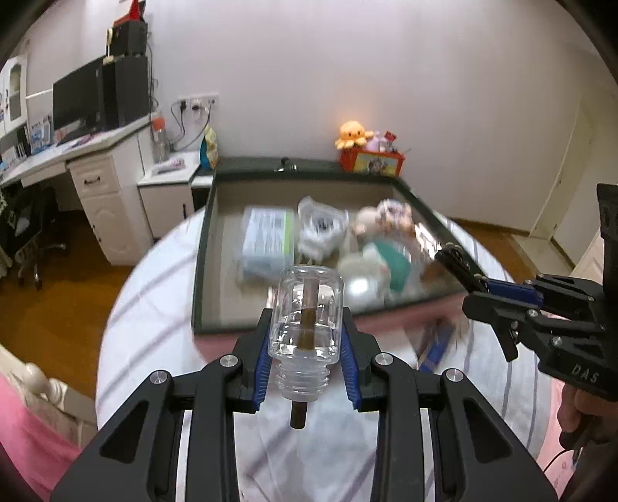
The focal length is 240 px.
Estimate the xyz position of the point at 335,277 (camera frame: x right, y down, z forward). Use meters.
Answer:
(0.015, 0.011, 0.109)

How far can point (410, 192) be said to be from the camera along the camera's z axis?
1.045ft

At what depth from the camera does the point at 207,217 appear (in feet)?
0.725

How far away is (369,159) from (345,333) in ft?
4.075

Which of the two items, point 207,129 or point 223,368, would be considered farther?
point 207,129

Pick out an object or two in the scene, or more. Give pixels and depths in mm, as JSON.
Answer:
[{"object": "plush toy", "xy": [351, 133], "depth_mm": 1104}, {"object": "striped bed sheet", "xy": [155, 309], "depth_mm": 192}]

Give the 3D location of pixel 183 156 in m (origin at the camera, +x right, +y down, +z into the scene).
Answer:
(-0.672, -0.551, 1.140)

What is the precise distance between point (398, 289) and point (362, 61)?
4.375 ft

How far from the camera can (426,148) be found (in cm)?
133.6

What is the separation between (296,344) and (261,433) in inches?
3.92

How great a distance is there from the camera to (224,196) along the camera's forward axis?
0.306 meters

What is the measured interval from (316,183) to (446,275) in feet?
0.714

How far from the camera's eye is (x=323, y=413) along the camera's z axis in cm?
14.7

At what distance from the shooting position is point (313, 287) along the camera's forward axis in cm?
10.5

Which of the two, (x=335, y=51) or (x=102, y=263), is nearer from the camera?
(x=335, y=51)

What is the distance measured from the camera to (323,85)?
3.452 ft

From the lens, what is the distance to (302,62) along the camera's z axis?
0.952 metres

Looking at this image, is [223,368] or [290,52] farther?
[290,52]
